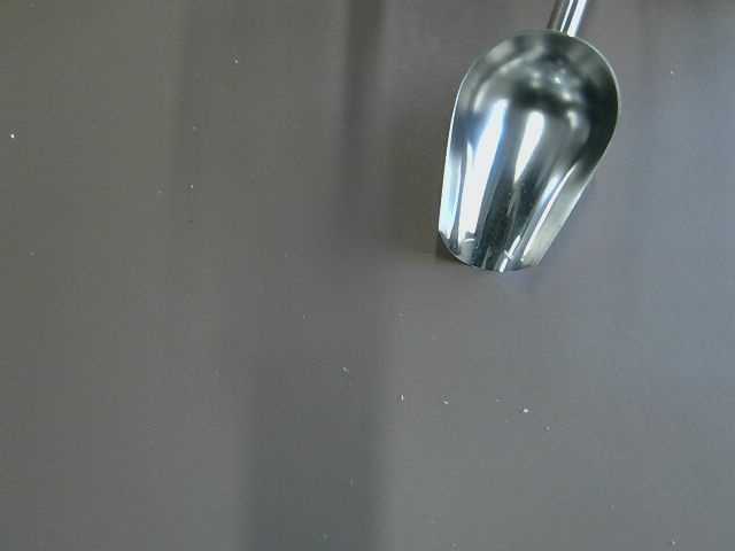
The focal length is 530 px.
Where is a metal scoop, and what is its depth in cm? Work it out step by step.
Pixel: (536, 106)
Endpoints: (457, 97), (595, 166)
Apparent size = √((595 - 457)² + (166 - 97)²) = 154 px
Physical size ≈ 9.4 cm
Distance = focal length · physical size / apparent size = 530 · 9.4 / 154 = 32.4 cm
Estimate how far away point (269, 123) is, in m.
0.375
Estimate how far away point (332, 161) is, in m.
0.369
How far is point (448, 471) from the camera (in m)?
0.349
